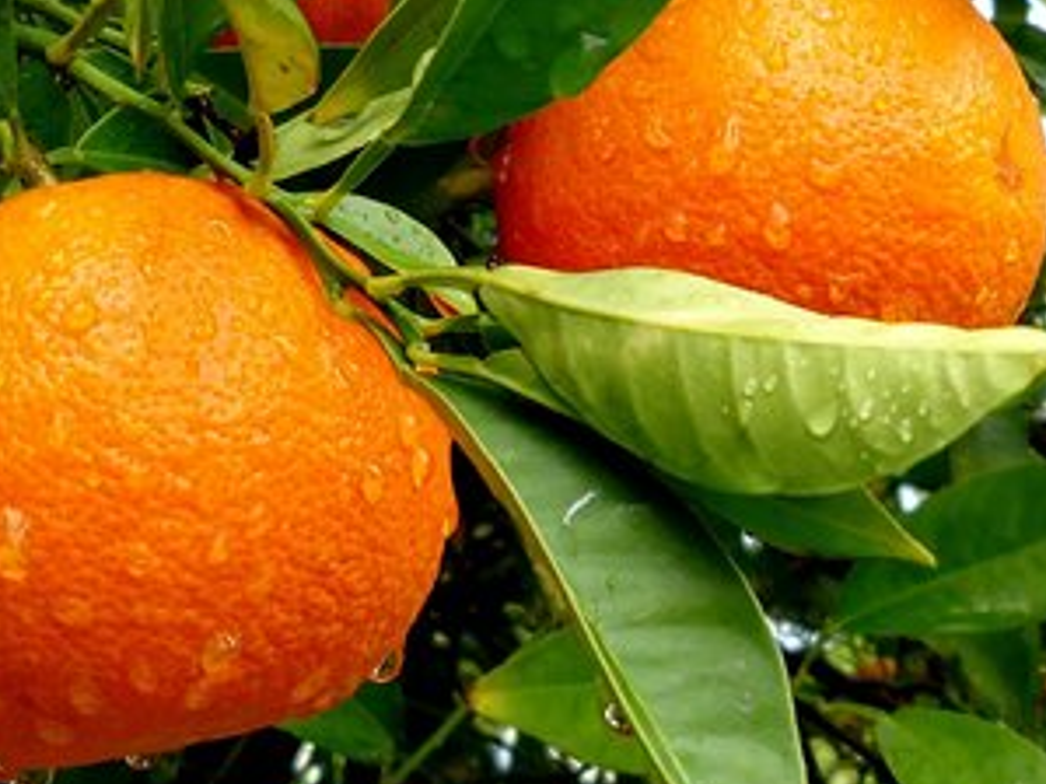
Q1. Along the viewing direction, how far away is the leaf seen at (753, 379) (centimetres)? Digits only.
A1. 40.9

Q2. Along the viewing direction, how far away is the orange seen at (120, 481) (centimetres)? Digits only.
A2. 41.7

